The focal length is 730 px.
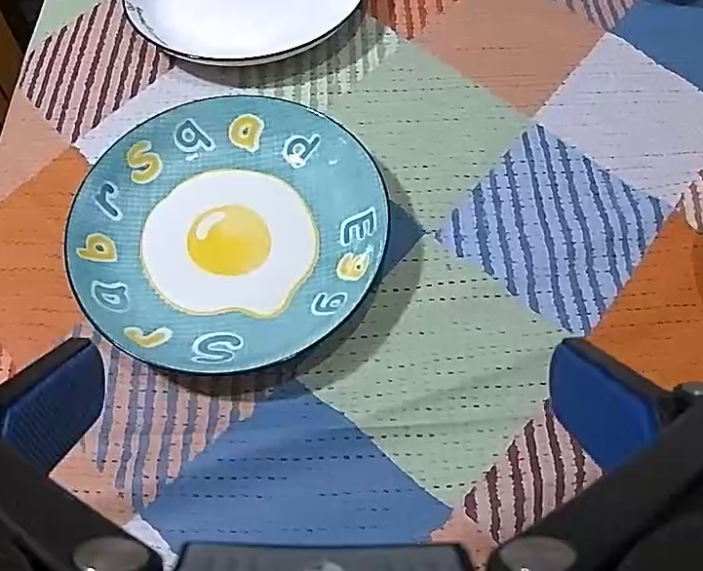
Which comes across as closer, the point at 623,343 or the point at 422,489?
the point at 422,489

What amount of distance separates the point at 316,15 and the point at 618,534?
0.538 meters

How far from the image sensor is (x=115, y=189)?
1.490ft

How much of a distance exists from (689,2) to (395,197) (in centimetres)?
34.5

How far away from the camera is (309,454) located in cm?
38.9

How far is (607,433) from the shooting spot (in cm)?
12.1

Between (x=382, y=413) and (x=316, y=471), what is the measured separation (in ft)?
0.161

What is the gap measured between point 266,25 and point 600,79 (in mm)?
266

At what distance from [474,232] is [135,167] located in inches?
8.88

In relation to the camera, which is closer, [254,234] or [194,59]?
[254,234]

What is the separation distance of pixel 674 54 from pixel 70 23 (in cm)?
51.0

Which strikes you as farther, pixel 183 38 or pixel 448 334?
pixel 183 38

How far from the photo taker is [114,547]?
0.067 m

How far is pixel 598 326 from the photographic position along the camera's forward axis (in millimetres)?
422

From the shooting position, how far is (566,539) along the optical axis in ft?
0.224

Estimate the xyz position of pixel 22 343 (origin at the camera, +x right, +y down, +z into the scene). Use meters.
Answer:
(-0.204, 0.041, 0.424)

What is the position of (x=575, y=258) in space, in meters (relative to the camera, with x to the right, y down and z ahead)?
(0.141, -0.014, 0.445)

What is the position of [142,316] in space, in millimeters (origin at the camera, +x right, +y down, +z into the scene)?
(-123, 20, 421)

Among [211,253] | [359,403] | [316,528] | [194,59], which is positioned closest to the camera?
[316,528]

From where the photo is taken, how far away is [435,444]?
393mm

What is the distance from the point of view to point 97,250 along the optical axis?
17.06 inches

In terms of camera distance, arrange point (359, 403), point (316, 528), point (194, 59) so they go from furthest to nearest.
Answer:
1. point (194, 59)
2. point (359, 403)
3. point (316, 528)

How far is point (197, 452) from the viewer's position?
0.388 meters
